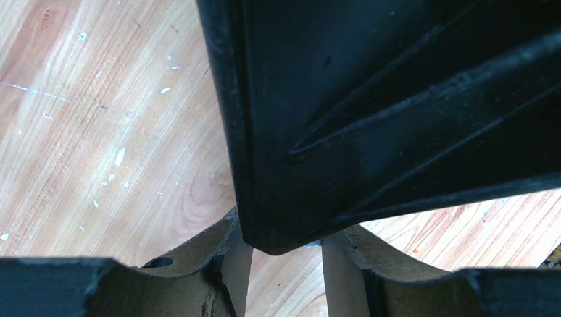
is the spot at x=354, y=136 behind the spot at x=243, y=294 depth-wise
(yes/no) No.
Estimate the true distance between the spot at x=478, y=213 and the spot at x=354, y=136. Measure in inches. 5.5 inches
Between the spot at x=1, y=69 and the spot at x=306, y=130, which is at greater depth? Probably the spot at x=1, y=69.
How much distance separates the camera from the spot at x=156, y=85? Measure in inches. That's 5.6 inches.
